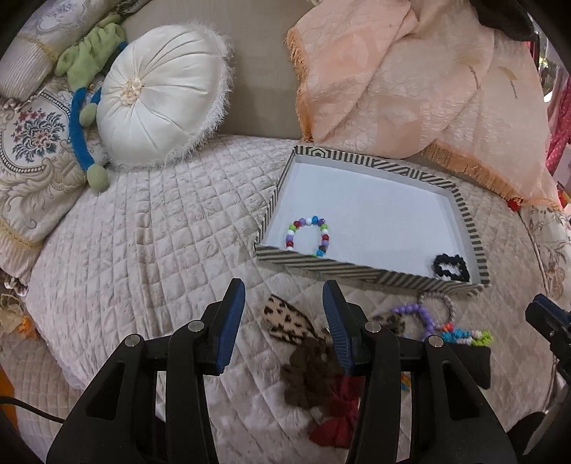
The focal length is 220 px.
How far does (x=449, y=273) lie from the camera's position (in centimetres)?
23.3

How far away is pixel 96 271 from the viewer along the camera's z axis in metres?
0.254

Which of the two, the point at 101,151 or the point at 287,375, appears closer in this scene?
the point at 287,375

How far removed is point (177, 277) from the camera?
0.256 metres

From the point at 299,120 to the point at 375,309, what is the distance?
1.237 feet

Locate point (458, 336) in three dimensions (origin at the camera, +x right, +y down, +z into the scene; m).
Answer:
(0.218, 0.127, 0.185)

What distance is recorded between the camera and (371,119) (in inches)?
15.48

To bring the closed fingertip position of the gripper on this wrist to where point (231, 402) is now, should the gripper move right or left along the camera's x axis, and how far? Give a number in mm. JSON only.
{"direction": "left", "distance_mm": 50}

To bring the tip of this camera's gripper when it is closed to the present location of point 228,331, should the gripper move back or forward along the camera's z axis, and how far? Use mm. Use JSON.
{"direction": "back", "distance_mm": 49}

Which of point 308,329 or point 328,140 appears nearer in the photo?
point 308,329

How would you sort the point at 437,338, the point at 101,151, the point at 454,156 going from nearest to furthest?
1. the point at 437,338
2. the point at 454,156
3. the point at 101,151

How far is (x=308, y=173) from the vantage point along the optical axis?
1.246 feet

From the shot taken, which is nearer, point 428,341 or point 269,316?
point 428,341

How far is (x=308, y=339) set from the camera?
191mm

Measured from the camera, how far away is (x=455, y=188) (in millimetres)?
322

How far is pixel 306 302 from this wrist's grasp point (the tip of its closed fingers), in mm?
118

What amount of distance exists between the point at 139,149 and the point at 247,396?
18.85 inches

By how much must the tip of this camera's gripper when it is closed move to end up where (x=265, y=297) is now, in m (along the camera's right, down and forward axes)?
(-0.019, 0.036, 0.111)

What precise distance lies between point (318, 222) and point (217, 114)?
0.299 m

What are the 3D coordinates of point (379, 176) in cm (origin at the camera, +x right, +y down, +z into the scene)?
(18.2, -10.9, 37.4)

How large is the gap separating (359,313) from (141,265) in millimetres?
286

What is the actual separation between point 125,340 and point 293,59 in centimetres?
52.1

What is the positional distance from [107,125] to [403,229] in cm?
66.2

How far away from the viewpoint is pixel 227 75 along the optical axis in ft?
1.205

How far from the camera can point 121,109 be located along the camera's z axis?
0.342 m

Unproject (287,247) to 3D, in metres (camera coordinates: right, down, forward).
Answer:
(0.006, 0.017, 0.280)

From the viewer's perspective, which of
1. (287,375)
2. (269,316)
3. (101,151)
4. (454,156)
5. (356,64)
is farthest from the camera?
(101,151)
